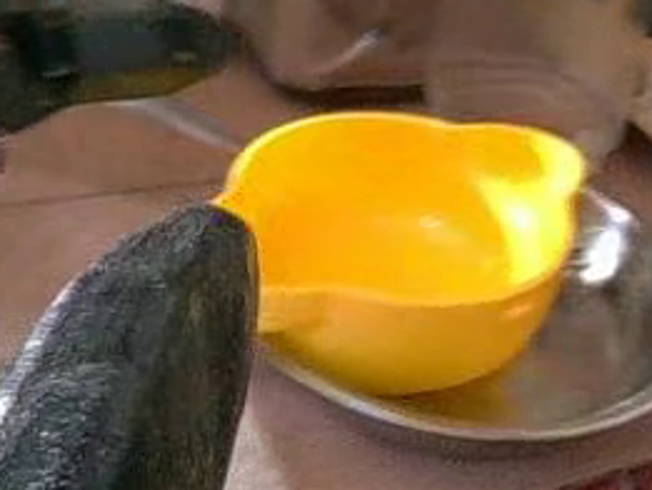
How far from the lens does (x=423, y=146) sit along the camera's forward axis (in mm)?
350

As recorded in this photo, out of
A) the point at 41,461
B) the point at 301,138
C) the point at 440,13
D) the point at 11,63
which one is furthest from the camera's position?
the point at 440,13

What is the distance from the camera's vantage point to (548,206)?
32.4cm

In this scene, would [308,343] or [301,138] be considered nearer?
[308,343]

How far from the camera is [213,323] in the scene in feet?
0.290

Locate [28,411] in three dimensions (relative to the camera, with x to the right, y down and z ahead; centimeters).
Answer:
(-1.9, 1.1, 6.7)

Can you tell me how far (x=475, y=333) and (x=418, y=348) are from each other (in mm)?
17

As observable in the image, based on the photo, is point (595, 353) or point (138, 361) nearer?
point (138, 361)

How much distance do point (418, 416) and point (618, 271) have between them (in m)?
0.111

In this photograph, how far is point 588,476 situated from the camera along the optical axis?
0.305 meters

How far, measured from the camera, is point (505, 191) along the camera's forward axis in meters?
0.342

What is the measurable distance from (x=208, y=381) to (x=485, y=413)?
0.772 feet

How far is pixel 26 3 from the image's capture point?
0.901ft

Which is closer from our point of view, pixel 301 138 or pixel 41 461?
pixel 41 461

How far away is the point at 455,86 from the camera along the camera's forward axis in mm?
446

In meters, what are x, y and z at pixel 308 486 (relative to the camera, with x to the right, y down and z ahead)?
(-0.004, 0.067, 0.287)

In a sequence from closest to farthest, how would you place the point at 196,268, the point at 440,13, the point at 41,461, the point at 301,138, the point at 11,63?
the point at 41,461, the point at 196,268, the point at 11,63, the point at 301,138, the point at 440,13

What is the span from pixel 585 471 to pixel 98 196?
20.7 cm

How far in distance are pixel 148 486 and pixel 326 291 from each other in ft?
0.656

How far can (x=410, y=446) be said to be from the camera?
305 mm

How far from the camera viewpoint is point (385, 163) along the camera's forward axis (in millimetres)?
350

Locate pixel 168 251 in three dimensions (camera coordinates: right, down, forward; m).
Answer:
(-0.013, 0.000, 0.088)
